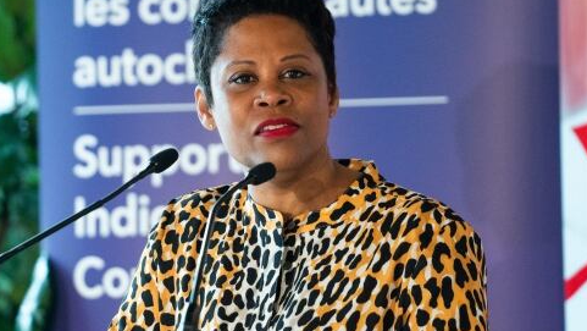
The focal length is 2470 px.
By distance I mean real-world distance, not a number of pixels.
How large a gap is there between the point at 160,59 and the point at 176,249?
2582 millimetres

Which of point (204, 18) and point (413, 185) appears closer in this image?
point (204, 18)

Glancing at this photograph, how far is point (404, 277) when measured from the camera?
4.22 meters

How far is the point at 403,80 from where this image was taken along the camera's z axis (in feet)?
22.7

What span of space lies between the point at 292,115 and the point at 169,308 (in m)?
0.49

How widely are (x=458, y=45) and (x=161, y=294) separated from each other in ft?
7.78

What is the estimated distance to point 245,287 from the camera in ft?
15.1

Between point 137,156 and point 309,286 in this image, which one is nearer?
point 309,286

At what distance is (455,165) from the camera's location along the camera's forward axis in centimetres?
685

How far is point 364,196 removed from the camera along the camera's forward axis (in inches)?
179

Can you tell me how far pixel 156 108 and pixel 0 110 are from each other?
237 cm

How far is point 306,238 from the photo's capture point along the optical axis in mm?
4549

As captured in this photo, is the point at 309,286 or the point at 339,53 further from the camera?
the point at 339,53

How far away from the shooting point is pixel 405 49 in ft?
22.8

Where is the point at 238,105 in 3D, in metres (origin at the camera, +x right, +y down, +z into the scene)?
(-0.10, -0.11, 4.49)

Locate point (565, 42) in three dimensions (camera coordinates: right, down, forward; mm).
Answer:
(720, -326, 6561)

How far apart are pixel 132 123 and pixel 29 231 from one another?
8.48 feet

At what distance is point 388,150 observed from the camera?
22.7ft

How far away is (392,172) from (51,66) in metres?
1.15

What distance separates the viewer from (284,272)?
4.54 metres

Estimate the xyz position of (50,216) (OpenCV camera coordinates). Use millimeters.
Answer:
(-725, 153, 7375)
